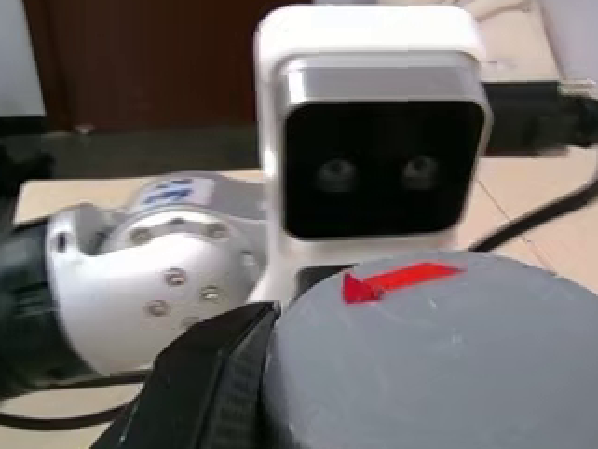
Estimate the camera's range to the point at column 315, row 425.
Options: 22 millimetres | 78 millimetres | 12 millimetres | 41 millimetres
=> 78 millimetres
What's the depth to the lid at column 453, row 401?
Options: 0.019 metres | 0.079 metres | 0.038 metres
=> 0.079 metres
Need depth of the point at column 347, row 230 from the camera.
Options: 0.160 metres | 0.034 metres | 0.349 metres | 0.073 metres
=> 0.160 metres
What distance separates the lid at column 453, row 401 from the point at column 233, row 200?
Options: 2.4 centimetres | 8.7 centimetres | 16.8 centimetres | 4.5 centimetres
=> 16.8 centimetres
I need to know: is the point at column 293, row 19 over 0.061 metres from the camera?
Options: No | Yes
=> Yes
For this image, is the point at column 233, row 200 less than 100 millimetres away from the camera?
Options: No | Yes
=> No
